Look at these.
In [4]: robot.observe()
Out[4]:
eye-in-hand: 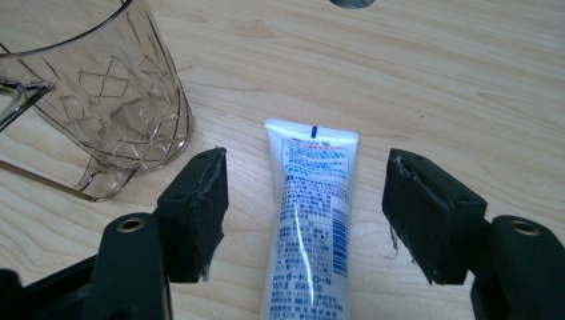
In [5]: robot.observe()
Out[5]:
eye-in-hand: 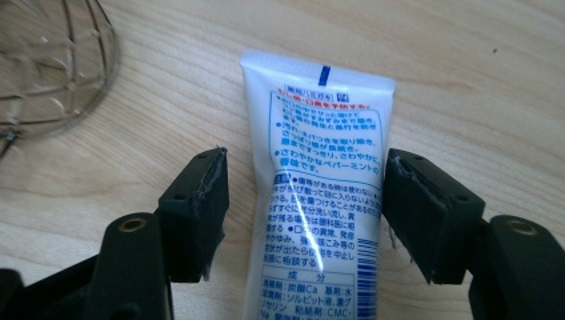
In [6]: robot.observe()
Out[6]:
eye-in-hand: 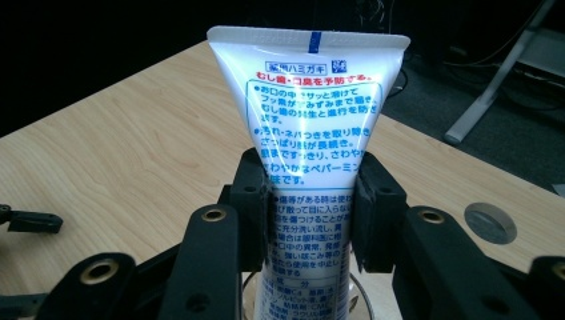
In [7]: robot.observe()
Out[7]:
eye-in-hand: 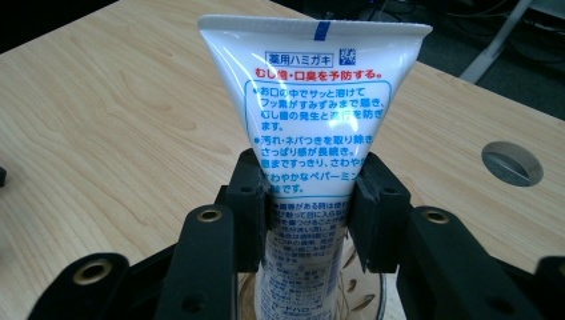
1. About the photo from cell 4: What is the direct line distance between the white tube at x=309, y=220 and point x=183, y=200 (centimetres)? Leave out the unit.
8
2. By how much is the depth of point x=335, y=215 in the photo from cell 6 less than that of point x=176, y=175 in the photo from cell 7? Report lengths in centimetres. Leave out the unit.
17
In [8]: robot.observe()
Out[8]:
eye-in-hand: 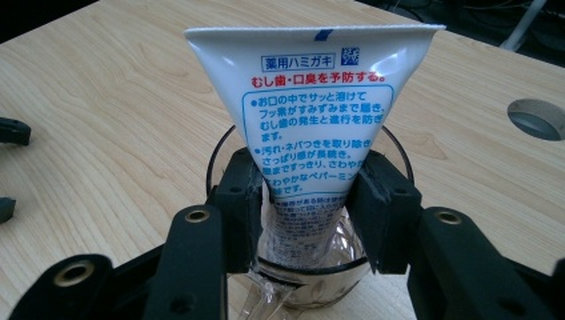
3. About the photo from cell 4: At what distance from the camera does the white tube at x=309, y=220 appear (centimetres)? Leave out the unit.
14
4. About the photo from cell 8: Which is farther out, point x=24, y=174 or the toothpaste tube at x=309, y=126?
point x=24, y=174
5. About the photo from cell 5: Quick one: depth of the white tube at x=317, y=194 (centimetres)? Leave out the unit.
8
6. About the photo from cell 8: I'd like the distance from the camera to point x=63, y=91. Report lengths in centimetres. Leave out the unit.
31
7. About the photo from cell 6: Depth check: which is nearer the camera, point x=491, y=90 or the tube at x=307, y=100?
tube at x=307, y=100
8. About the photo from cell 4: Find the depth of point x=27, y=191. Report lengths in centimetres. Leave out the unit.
19
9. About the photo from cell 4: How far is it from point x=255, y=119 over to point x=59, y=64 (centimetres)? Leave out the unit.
12
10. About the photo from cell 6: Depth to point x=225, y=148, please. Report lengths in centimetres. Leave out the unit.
38
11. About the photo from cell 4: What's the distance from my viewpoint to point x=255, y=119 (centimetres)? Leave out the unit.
21
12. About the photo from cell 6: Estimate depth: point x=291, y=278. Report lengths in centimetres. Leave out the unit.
9
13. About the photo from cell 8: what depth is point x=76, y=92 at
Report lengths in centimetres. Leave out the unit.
30
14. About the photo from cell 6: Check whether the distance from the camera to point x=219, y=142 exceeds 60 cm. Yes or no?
No.
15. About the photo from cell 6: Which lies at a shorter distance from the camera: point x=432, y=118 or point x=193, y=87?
point x=193, y=87
